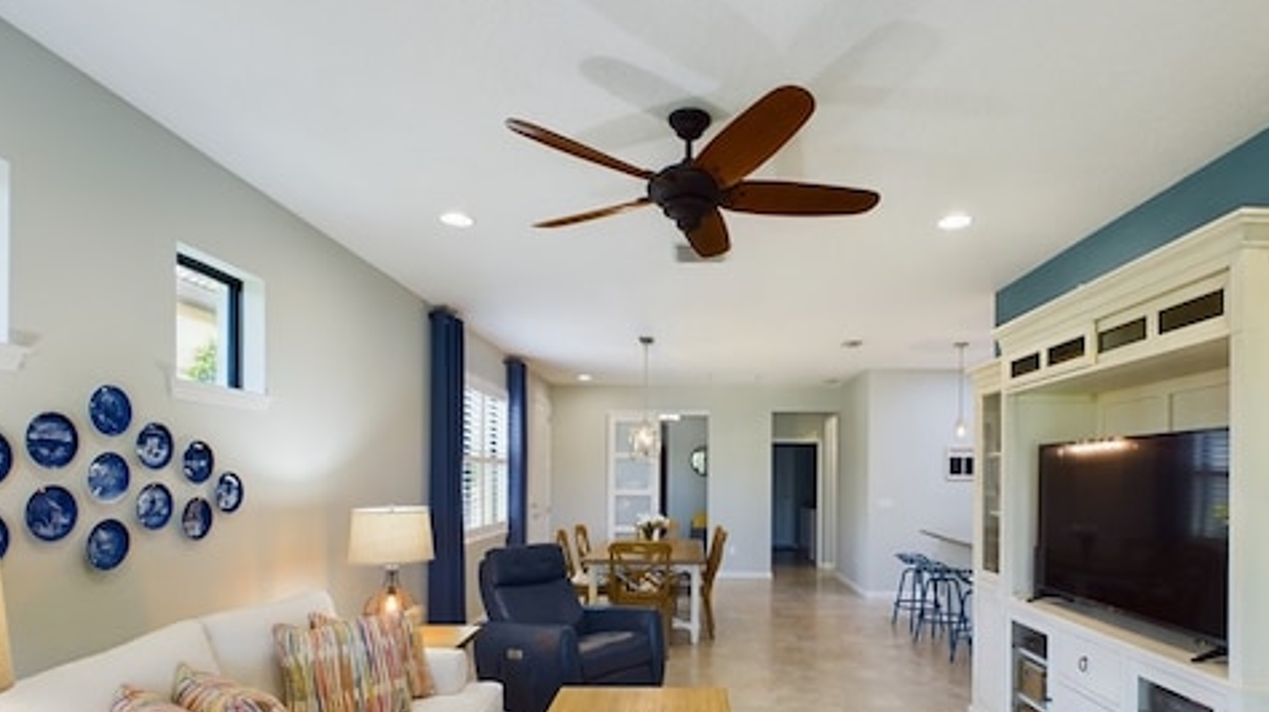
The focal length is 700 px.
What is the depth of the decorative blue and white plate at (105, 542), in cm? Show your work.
Edges: (108, 518), (108, 572)
True size ≈ 17.9 cm
Size in the image = 572 - 518 = 54 px
Distance = focal length * true size / size in the image = 700 * 17.9 / 54 = 232.0 cm
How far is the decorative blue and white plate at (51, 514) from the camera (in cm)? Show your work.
Edges: (51, 484), (51, 543)
True size ≈ 17.9 cm
Size in the image = 543 - 484 = 59 px
Distance = focal length * true size / size in the image = 700 * 17.9 / 59 = 212.4 cm
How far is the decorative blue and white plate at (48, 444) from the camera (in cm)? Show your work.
Edges: (51, 411), (51, 469)
True size ≈ 17.9 cm
Size in the image = 469 - 411 = 58 px
Distance = focal length * true size / size in the image = 700 * 17.9 / 58 = 216.0 cm
